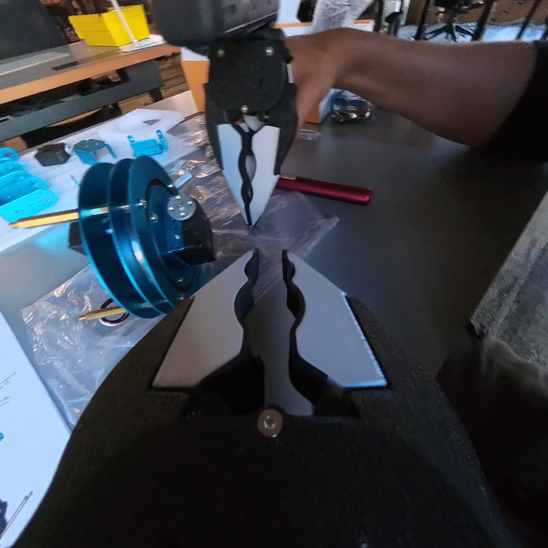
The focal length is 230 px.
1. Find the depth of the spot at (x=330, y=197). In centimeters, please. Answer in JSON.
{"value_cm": 28.5}
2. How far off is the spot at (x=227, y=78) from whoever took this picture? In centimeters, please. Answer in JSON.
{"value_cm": 19.8}
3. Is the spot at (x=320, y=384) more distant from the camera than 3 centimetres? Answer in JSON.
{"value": true}
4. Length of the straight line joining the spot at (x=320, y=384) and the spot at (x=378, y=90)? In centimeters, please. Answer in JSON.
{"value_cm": 34.0}
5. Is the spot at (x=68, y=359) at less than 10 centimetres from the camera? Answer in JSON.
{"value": false}
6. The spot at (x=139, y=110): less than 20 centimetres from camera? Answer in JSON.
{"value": false}
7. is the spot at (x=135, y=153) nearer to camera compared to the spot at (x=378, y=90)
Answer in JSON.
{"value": false}
